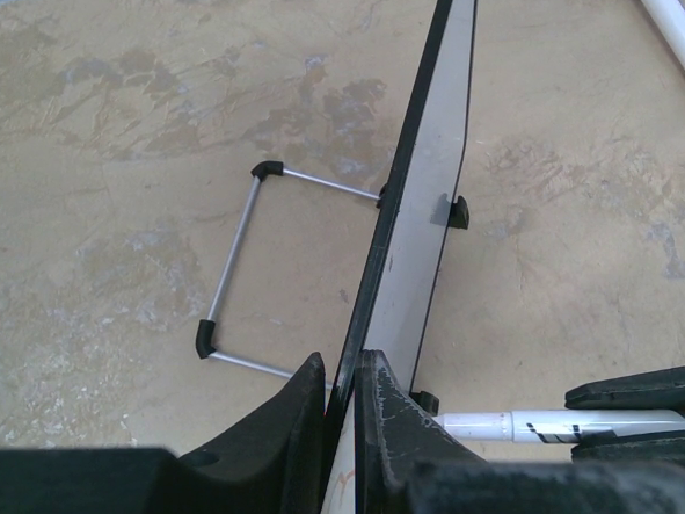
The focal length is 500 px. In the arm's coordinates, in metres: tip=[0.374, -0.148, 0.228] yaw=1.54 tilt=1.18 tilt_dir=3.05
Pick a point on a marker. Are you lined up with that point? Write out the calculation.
Marker: at (522, 426)
Spot straight below the gripper: (348, 358)
Gap right in the picture: about 0.054 m
Gap up in the picture: about -0.018 m
Picture right, in the arm's axes = (cos(yaw), sin(yaw)) = (cos(1.54), sin(1.54)) = (0.031, 1.000)
Picture up, in the arm's axes = (-sin(yaw), cos(yaw)) = (-1.000, 0.031)
Move = gap right * picture right + gap up * picture up = 0.054 * (0.031, 1.000) + (-0.018) * (-1.000, 0.031) = (0.020, 0.053) m
New position = tip + move = (0.374, -0.148) + (0.020, 0.053) = (0.394, -0.095) m
Length of the move = sqrt(0.020^2 + 0.053^2) = 0.057 m
Lined up (within 0.02 m)? 0.057 >= 0.02, so no
